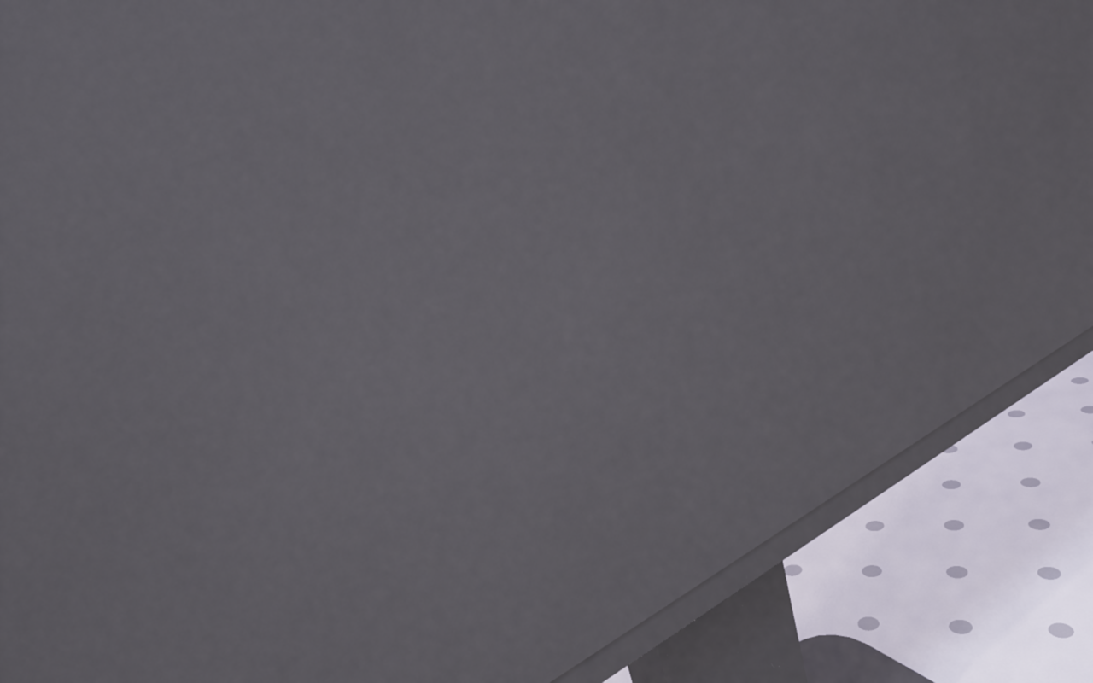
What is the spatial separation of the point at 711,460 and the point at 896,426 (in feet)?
0.27

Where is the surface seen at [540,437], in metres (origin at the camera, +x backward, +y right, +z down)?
(-0.228, -0.001, 0.025)

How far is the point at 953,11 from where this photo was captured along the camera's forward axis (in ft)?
0.92

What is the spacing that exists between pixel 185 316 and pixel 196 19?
59 millimetres

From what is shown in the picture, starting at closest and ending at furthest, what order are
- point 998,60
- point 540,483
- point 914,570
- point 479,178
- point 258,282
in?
point 258,282
point 479,178
point 540,483
point 998,60
point 914,570

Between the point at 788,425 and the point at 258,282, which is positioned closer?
the point at 258,282

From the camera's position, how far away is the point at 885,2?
0.26 m

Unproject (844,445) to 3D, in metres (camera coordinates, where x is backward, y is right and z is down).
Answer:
(-0.288, 0.098, 0.034)

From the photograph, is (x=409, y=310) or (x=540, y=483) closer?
(x=409, y=310)

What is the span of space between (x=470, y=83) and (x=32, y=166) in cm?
9.1

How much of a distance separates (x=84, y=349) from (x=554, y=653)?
14.4 centimetres

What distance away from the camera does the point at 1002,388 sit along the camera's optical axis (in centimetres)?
32.8

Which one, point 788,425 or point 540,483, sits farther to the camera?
point 788,425

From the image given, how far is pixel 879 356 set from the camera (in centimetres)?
29.0

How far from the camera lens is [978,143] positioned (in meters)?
0.30

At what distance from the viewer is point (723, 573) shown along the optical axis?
271mm

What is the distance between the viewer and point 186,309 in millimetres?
179

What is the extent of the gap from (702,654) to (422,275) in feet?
0.54

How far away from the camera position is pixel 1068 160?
1.065 feet

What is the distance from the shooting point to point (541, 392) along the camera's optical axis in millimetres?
226

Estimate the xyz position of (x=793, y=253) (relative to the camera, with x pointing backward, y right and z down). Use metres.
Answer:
(-0.262, 0.074, -0.026)

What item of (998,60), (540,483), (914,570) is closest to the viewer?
(540,483)
